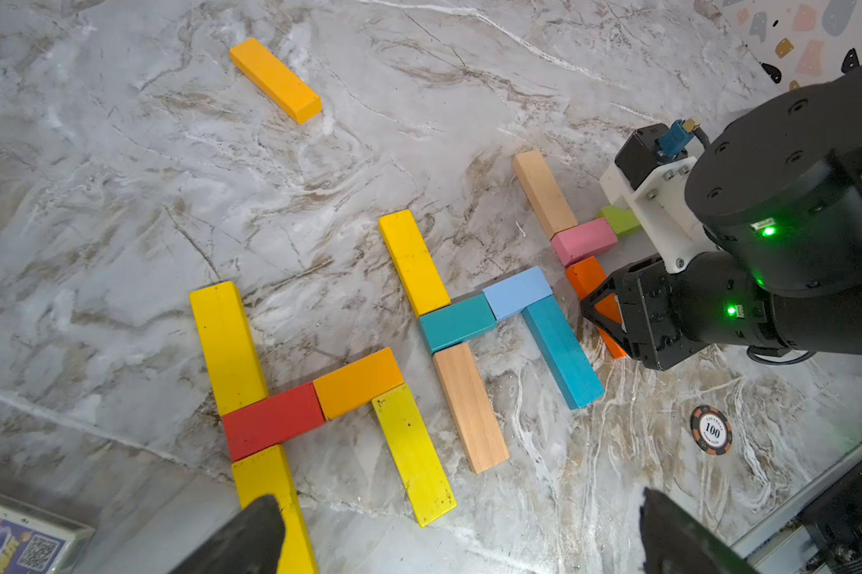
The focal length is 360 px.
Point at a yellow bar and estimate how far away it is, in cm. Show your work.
Pixel: (417, 462)
Opposite edges: (395, 462), (434, 447)
Size in the image = √((434 - 395)² + (462 - 447)²) = 42 px
True size ≈ 2.8 cm
Depth = focal length · true size / size in the image = 360 · 2.8 / 42 = 24.0 cm
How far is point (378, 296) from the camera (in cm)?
30.7
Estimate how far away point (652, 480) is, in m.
0.30
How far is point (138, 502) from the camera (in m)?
0.23
